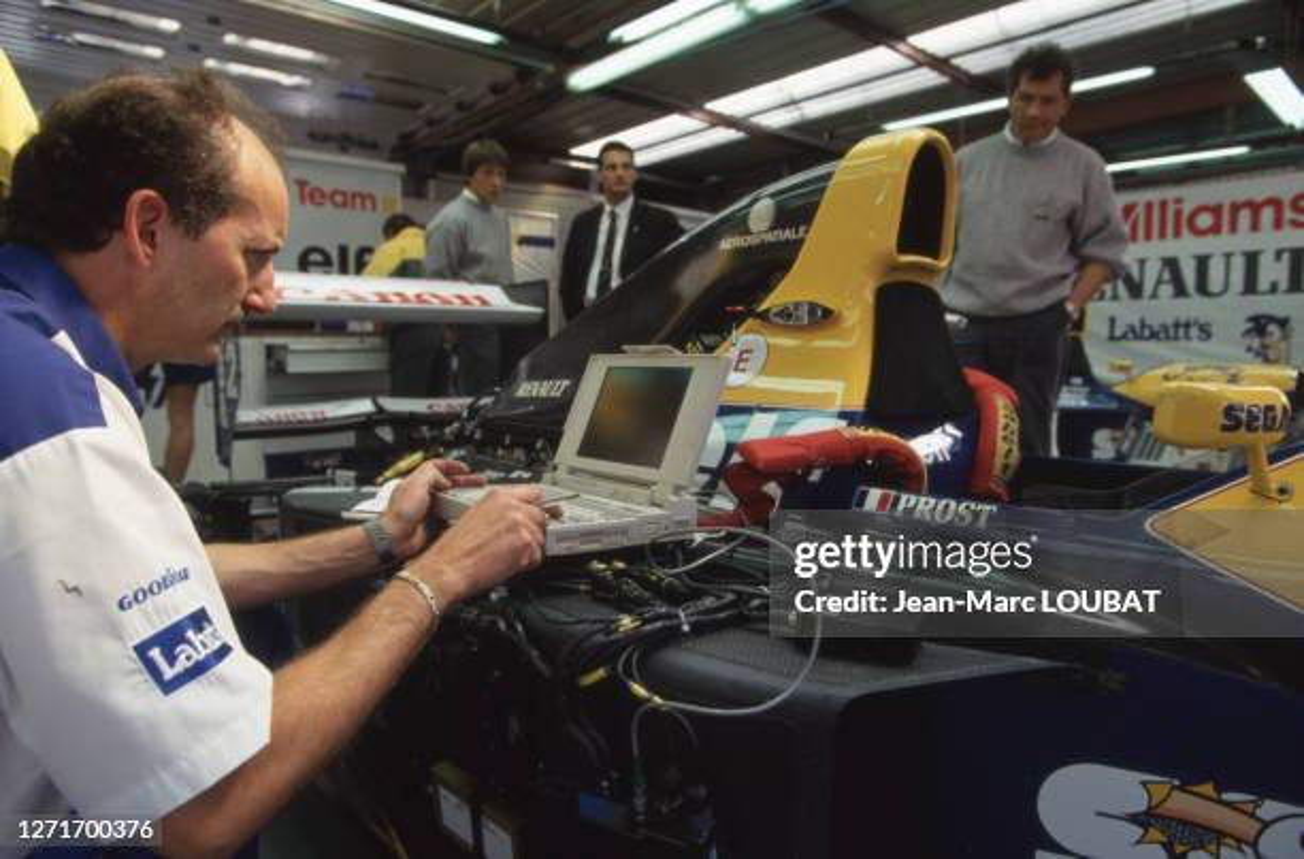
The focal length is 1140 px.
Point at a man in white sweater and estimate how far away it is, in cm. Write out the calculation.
Position in the image: (1032, 241)
Opposite edges: (1023, 450), (1045, 45)
Size in the image = sqrt((1045 - 1023)**2 + (450 - 45)**2) = 406 px
Physical size ~ 97.6 cm
Depth = focal length * physical size / size in the image = 1140 * 97.6 / 406 = 274.0 cm
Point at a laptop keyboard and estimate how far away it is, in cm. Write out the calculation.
Position in the image: (565, 504)
Opposite edges: (450, 491), (655, 510)
Size in the image = sqrt((655 - 450)**2 + (510 - 491)**2) = 206 px
Physical size ~ 27.3 cm
Depth = focal length * physical size / size in the image = 1140 * 27.3 / 206 = 151.1 cm
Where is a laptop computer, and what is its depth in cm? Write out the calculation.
Position in the image: (625, 452)
Opposite edges: (546, 544), (723, 357)
Size in the image = sqrt((723 - 546)**2 + (544 - 357)**2) = 257 px
Physical size ~ 35.4 cm
Depth = focal length * physical size / size in the image = 1140 * 35.4 / 257 = 157.0 cm
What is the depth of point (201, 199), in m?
1.203
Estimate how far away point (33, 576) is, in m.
0.992
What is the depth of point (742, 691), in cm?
117.4
